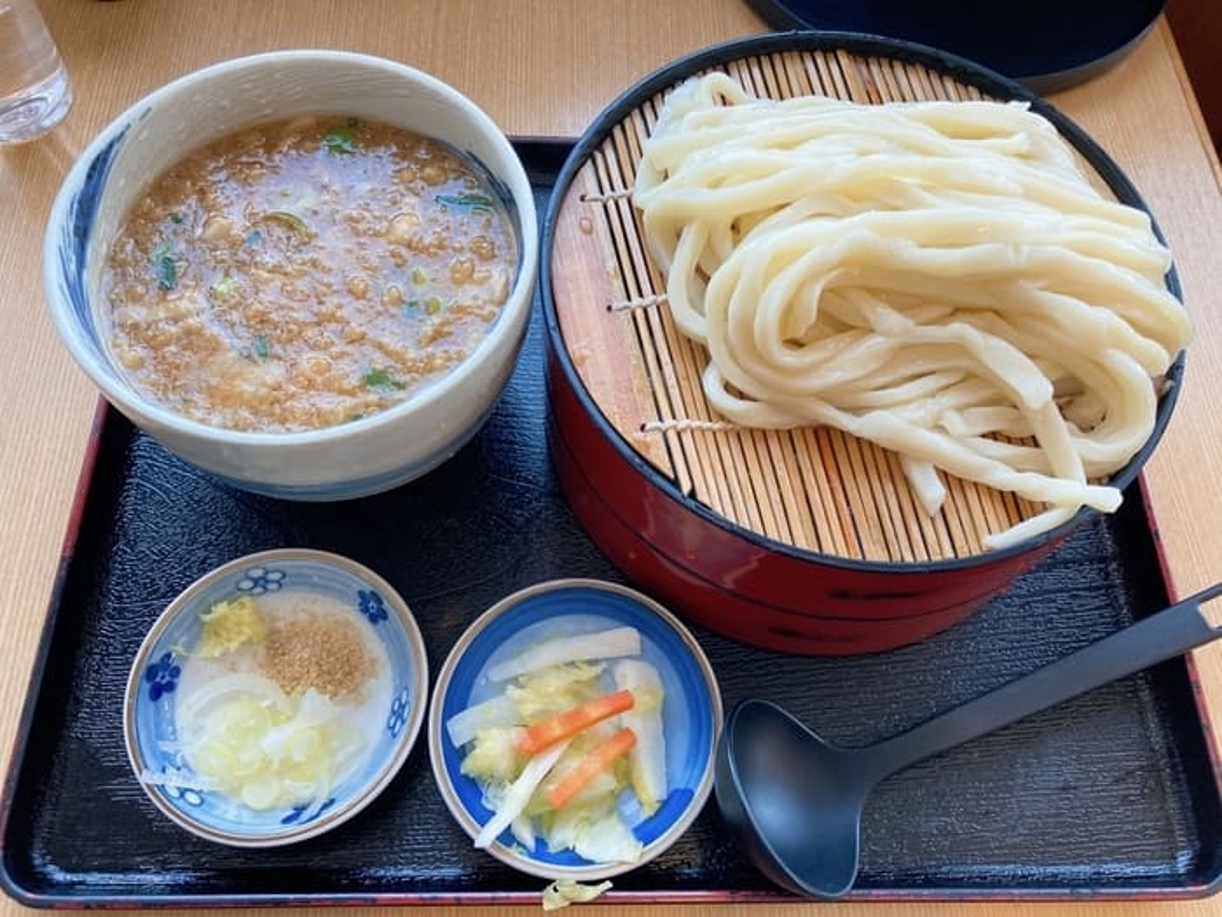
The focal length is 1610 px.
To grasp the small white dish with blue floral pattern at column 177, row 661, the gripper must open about 4.0 inches.
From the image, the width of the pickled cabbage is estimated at 2.7 inches.
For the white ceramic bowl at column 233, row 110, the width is 5.9 inches.
